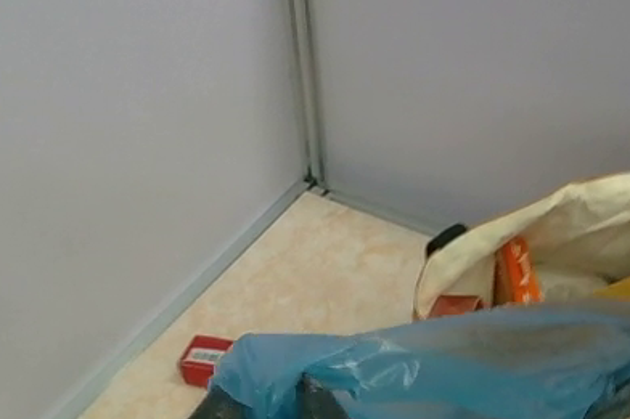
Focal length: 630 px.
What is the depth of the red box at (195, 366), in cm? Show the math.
True size ≈ 6.5 cm
Opposite edges: (186, 382), (214, 337)
Apparent size = √((214 − 186)² + (382 − 337)²) = 53 px
Distance from the camera = focal length × true size / apparent size = 630 × 6.5 / 53 = 77.3 cm
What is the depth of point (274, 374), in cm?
13.5
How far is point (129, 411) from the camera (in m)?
0.767
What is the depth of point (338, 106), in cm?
92.4
